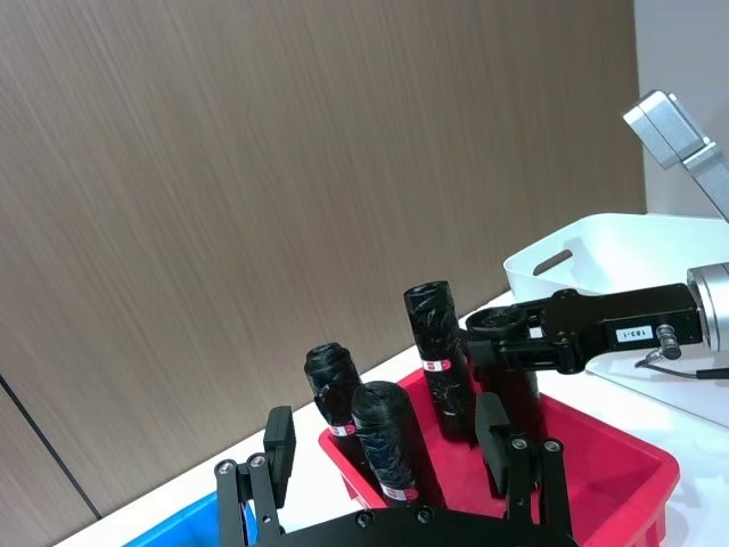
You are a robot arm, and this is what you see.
Operator: From the camera's point of view, is the black roll at (387,450) more than 20 cm away?
Robot: yes
Operator: Which is more close to camera, the point at (250,300) or the point at (78,176)?
Robot: the point at (78,176)
Operator: Give me the range from the camera to the point at (391,162). Measure in centimetres. Round it.
Robot: about 60 cm
